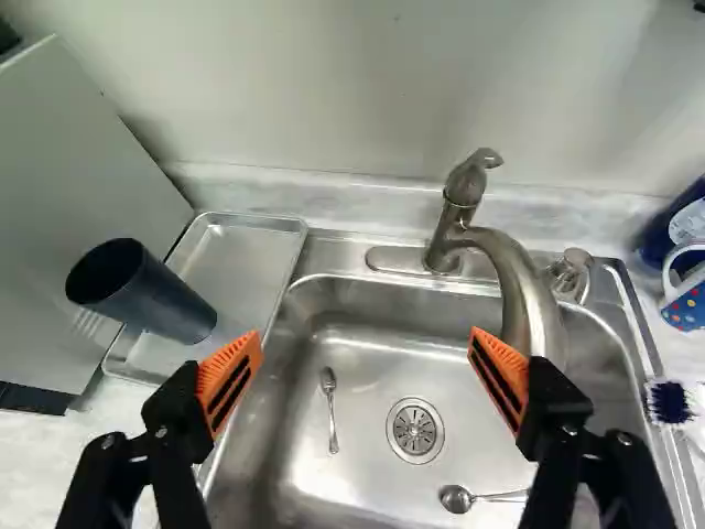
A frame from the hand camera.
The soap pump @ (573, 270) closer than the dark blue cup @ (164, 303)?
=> no
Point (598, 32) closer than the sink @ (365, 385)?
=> yes
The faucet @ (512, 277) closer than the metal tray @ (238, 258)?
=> yes
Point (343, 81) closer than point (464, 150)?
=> yes
